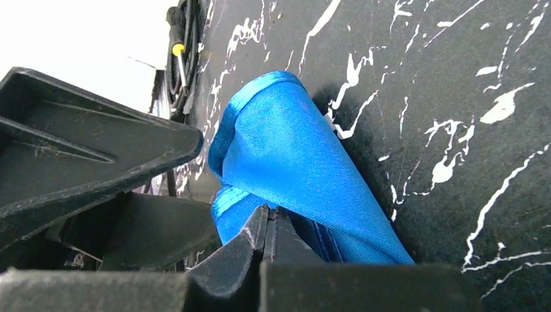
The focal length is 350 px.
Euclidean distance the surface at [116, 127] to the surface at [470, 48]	13 centimeters
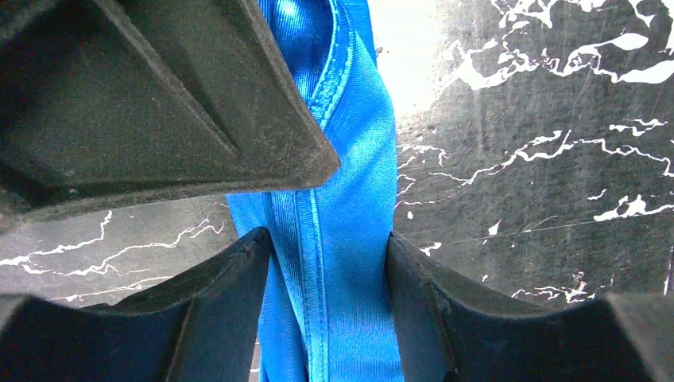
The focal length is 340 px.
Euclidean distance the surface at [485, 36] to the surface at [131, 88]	14 centimeters
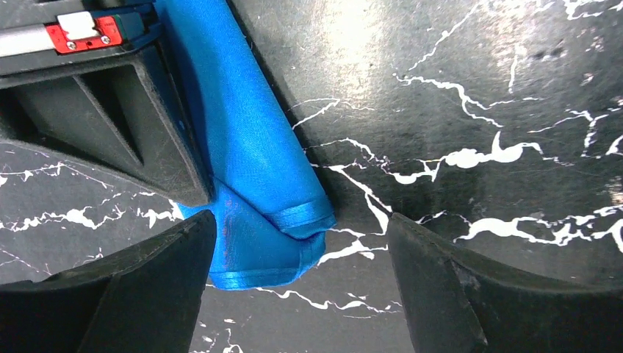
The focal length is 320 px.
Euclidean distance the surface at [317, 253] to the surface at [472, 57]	11 centimeters
